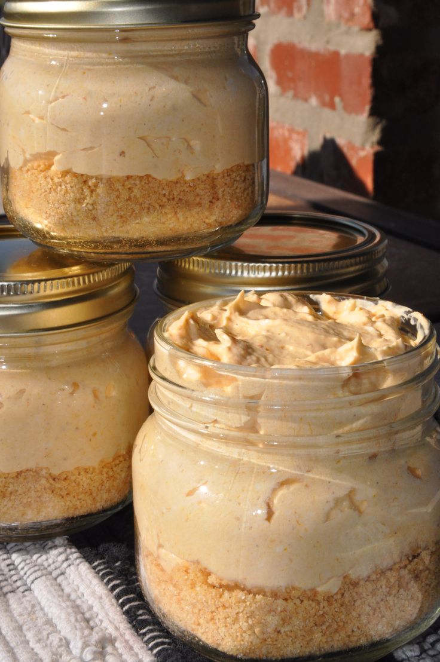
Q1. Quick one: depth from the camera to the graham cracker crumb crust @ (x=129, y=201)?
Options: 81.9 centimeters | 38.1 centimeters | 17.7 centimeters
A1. 38.1 centimeters

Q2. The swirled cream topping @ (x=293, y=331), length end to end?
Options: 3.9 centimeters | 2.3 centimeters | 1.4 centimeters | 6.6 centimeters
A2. 6.6 centimeters

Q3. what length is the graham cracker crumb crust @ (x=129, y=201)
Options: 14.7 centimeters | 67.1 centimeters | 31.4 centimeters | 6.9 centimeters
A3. 6.9 centimeters

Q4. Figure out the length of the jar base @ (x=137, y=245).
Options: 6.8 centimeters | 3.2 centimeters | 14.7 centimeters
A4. 6.8 centimeters

